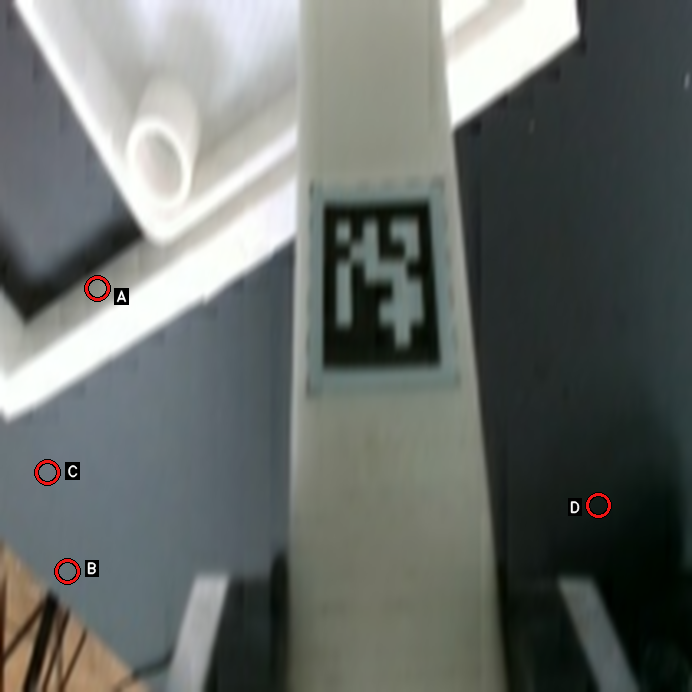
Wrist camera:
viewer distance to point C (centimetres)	45.6
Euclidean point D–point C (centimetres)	47.5
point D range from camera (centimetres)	44.9
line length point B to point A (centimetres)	25.4
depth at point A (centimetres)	34.8
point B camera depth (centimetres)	52.3
